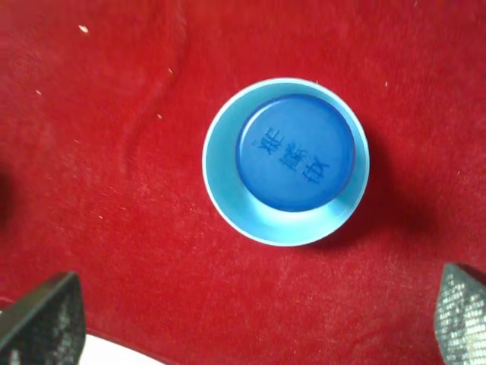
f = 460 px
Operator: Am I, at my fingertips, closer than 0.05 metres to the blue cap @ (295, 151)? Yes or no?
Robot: No.
